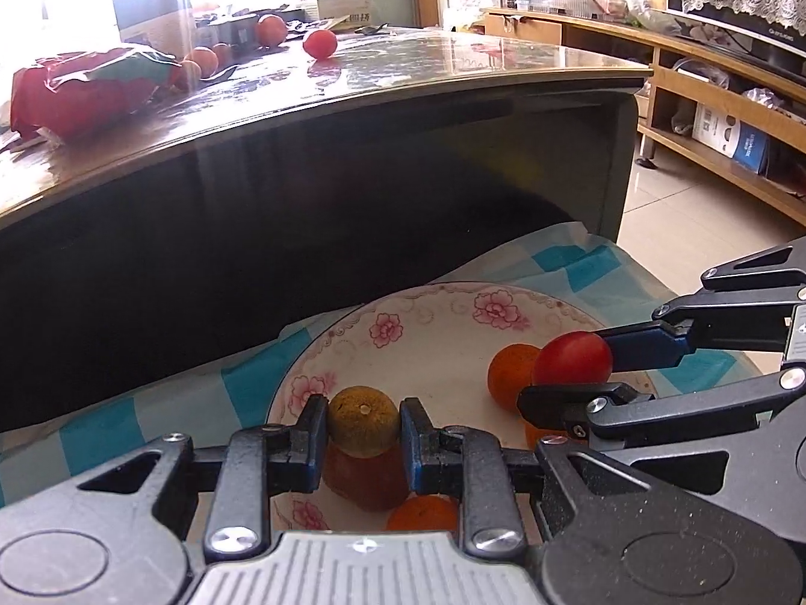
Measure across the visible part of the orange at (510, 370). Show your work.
Physical span ≈ 3.0 cm
Edges: (501, 406), (518, 343)
Span in pixels = √((518 - 501)² + (406 - 343)²) = 65 px
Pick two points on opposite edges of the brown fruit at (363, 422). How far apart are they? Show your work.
Physical span ≈ 2.2 cm
Edges: (363, 386), (363, 457)
Span in pixels = 457 - 386 = 71 px
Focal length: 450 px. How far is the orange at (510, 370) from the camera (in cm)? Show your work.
Distance = focal length · physical span / span in pixels = 450 · 3.0 / 65 = 20.8 cm
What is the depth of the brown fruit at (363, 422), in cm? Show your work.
Distance = focal length · physical span / span in pixels = 450 · 2.2 / 71 = 13.9 cm
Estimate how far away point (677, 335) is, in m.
0.12
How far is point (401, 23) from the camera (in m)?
2.31
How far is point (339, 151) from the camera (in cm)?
20.6
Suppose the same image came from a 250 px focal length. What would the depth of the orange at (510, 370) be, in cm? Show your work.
Distance = focal length · physical span / span in pixels = 250 · 3.0 / 65 = 11.5 cm
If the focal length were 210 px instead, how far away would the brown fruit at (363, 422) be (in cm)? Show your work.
Distance = focal length · physical span / span in pixels = 210 · 2.2 / 71 = 6.5 cm
